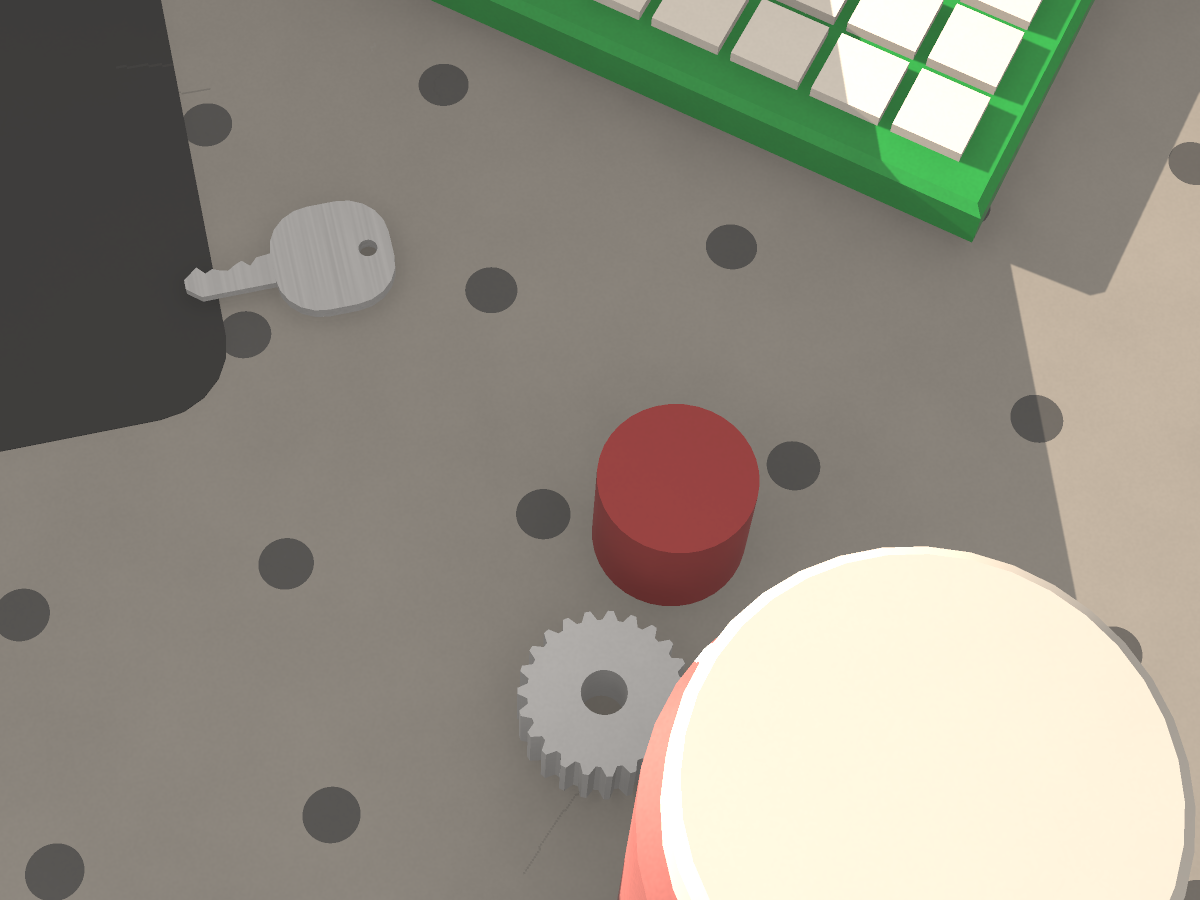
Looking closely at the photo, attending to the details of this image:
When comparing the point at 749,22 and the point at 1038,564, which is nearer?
the point at 1038,564

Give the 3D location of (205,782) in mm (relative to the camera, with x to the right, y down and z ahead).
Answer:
(-76, 64, 437)

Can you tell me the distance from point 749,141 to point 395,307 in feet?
0.282

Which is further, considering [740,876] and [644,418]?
[644,418]

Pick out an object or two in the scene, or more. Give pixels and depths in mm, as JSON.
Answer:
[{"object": "key", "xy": [314, 262], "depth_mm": 481}, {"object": "cap", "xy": [673, 504], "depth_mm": 433}]

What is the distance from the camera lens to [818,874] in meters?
0.308

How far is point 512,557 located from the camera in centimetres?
45.8

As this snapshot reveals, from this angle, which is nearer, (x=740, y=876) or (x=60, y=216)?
(x=740, y=876)

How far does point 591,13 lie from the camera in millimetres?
496

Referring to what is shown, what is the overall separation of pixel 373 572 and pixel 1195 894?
0.171 meters

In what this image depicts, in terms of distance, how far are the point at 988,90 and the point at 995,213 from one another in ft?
0.087

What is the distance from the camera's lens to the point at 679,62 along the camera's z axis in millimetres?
492

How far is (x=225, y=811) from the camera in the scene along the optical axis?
43.5cm

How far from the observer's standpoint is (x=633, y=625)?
1.432 ft

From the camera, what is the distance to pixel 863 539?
1.517 feet

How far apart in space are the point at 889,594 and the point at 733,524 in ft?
0.355

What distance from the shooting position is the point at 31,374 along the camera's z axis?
1.545 feet

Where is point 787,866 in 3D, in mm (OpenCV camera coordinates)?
(25, 56, 308)
